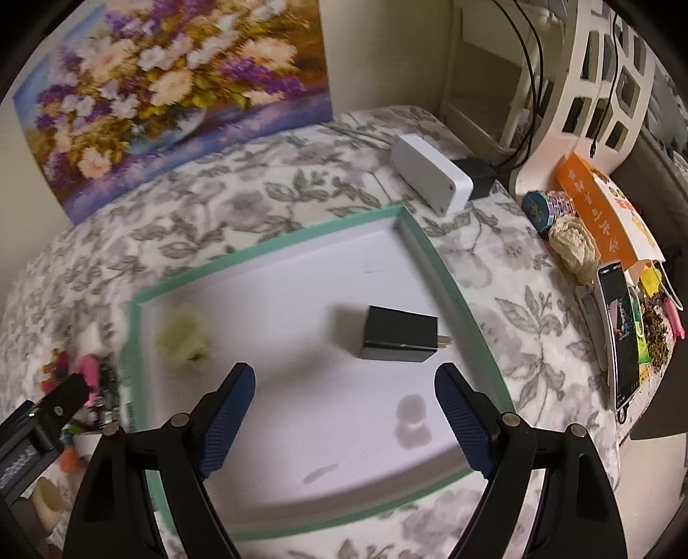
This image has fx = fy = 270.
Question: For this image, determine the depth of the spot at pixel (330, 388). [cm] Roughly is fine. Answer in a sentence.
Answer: The depth of the spot at pixel (330, 388) is 19 cm.

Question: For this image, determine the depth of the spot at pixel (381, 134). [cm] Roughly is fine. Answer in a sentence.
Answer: The depth of the spot at pixel (381, 134) is 35 cm.

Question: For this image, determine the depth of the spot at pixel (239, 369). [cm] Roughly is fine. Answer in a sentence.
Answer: The depth of the spot at pixel (239, 369) is 10 cm.

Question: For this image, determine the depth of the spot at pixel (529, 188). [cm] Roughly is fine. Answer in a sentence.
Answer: The depth of the spot at pixel (529, 188) is 28 cm.

